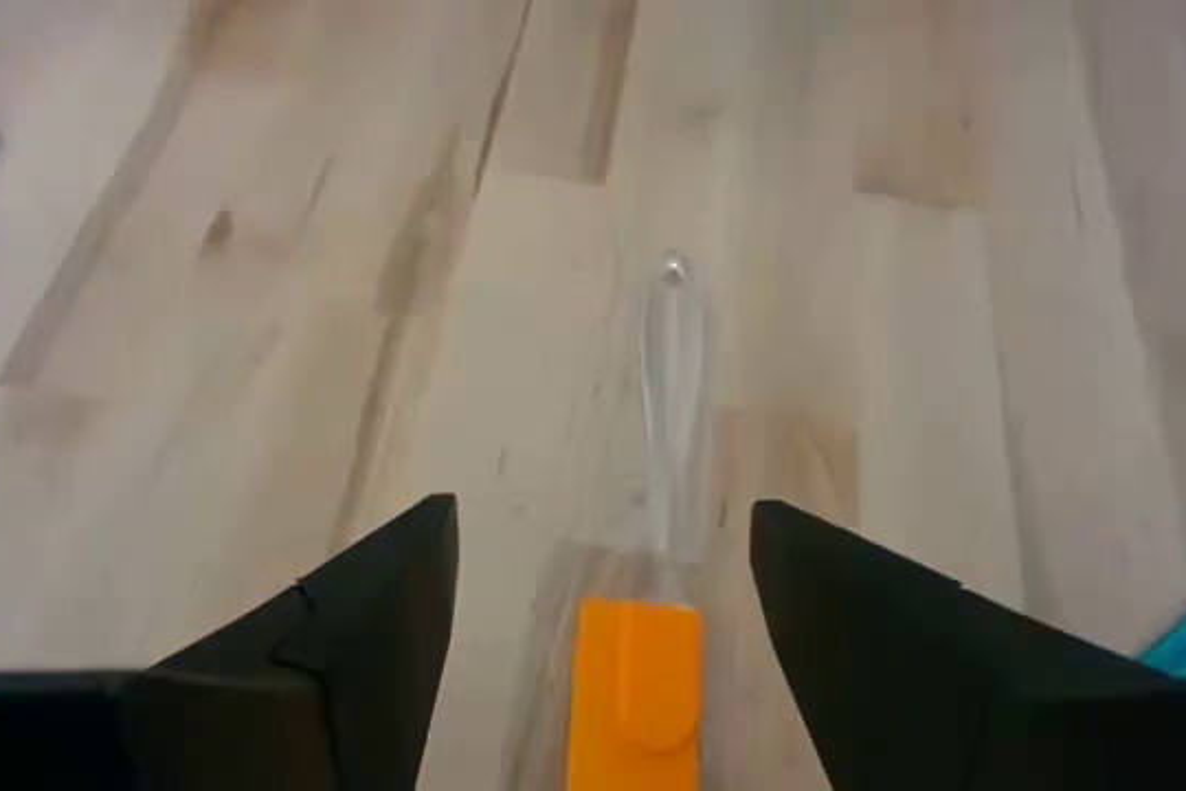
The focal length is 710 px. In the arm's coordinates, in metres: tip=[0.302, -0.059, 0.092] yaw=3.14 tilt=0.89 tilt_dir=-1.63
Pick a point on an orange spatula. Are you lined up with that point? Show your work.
Orange spatula: at (635, 702)
Where the gripper would land if lowered vertically: (554, 666)
Error right in the picture ≈ 0.021 m
Error up in the picture ≈ -0.012 m
Picture right, in the arm's axes = (cos(yaw), sin(yaw)) = (cos(3.14), sin(3.14)) = (-1.000, 0.002)
Picture up, in the arm's axes = (-sin(yaw), cos(yaw)) = (-0.002, -1.000)
Move = error right · picture right + error up · picture up = 0.021 · (-1.000, 0.002) + (-0.012) · (-0.002, -1.000) = (-0.021, 0.012) m
Goal = tip + move = (0.302, -0.059) + (-0.021, 0.012) = (0.281, -0.047) m
Distance to move = √((-0.021)² + 0.012²) = 0.024 m
Lined up (within 0.02 m)? 0.024 ≥ 0.02, so no
